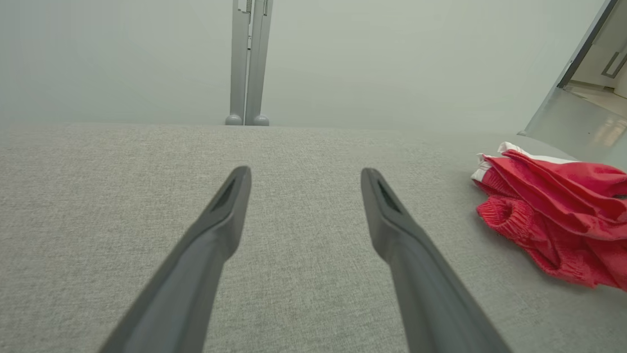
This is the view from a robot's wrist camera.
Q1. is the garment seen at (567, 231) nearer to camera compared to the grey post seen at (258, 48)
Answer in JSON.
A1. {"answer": true}

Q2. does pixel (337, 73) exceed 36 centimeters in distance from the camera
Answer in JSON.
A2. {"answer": true}

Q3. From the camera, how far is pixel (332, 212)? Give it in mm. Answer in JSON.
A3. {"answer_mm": 249}

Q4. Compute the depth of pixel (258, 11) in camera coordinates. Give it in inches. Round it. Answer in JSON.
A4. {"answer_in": 21}

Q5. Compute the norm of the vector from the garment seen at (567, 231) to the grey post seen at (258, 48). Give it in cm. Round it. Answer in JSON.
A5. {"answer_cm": 58}

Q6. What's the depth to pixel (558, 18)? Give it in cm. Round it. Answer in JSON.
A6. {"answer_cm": 76}

